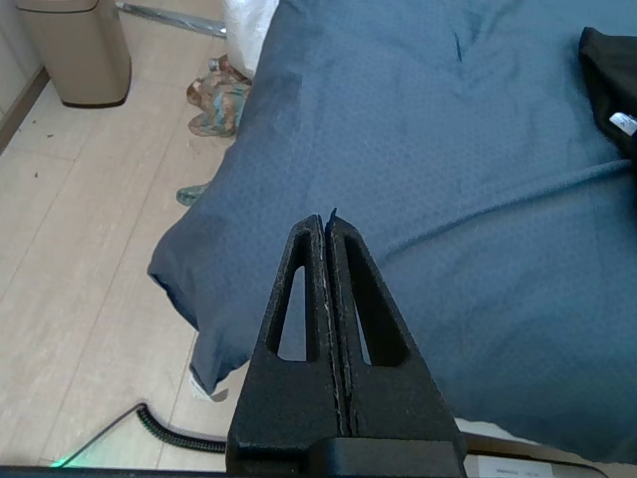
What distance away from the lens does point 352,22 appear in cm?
42.4

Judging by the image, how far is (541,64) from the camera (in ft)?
1.483

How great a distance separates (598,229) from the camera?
360mm

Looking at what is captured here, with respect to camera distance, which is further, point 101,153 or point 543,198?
point 101,153

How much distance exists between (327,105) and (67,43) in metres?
0.932

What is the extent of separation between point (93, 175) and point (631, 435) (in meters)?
1.121

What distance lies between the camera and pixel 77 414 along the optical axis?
0.771 m

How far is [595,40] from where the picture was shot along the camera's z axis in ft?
1.461

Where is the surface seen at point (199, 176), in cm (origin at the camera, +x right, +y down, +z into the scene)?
(-31.0, -16.2, 109.7)

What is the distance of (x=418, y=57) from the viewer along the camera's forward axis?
41.7 cm

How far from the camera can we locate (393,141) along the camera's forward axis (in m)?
0.359

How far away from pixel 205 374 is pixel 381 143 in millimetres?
312

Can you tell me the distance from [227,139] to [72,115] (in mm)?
432

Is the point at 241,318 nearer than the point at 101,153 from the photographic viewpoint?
Yes

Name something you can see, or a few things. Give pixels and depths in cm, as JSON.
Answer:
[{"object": "small white label", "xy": [624, 124], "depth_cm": 39.4}]

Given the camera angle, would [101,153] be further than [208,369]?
Yes

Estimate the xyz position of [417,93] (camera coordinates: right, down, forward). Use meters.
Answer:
(0.085, -0.128, 0.388)

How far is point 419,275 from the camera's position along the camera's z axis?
328 millimetres
